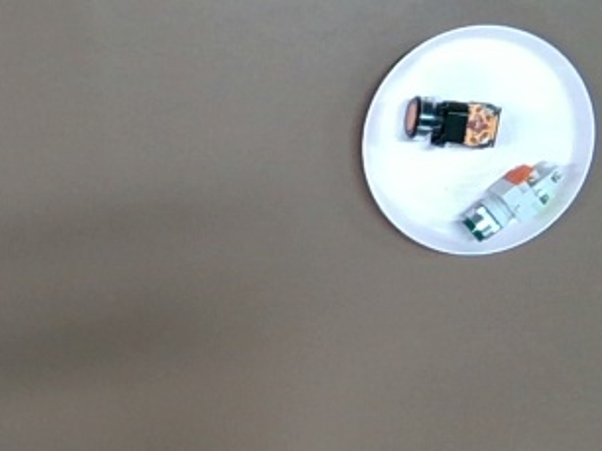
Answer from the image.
the white plate_width (meters): 0.19
